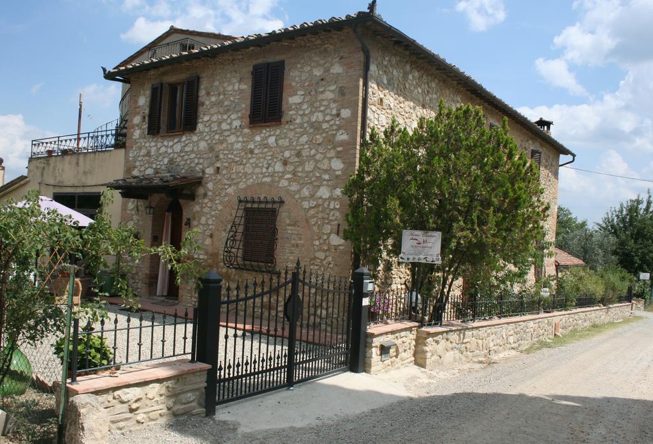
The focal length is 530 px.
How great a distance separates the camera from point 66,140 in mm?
16391

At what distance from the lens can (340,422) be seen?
5520mm

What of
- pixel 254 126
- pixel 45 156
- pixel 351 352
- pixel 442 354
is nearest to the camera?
pixel 351 352

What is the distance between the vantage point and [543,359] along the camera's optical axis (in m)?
10.5

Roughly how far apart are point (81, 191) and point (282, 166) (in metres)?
7.35

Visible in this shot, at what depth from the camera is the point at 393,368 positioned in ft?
26.0

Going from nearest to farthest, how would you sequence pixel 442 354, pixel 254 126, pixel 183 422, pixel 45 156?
pixel 183 422 < pixel 442 354 < pixel 254 126 < pixel 45 156

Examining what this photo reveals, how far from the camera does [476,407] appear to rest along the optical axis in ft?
21.3

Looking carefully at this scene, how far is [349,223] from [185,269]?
166 inches

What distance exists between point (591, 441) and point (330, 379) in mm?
3043

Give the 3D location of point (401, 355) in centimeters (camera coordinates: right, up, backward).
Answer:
(116, -206, -816)

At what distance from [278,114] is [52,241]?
21.1 ft

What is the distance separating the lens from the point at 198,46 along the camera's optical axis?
16031 mm

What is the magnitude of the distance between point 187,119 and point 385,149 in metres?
5.29

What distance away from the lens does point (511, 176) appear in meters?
8.57

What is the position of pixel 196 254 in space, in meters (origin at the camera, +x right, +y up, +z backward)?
(-2.80, -0.70, -11.41)

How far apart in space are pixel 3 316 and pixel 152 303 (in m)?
7.13

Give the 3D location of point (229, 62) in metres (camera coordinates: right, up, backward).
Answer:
(-2.08, 3.40, -11.34)

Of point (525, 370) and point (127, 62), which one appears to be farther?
point (127, 62)

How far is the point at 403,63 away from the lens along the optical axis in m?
10.5

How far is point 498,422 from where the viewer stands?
232 inches

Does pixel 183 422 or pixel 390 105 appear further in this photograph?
pixel 390 105

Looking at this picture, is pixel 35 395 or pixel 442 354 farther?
pixel 442 354
